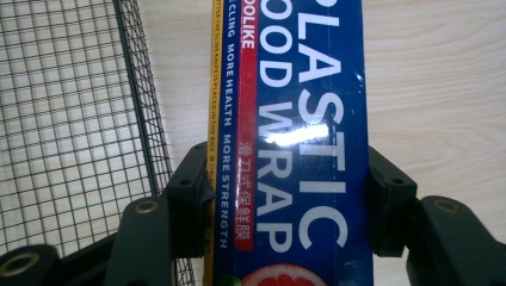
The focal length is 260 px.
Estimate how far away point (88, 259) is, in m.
0.062
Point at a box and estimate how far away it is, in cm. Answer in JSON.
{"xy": [289, 157], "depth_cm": 7.8}
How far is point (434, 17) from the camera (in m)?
0.280
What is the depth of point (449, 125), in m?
0.274
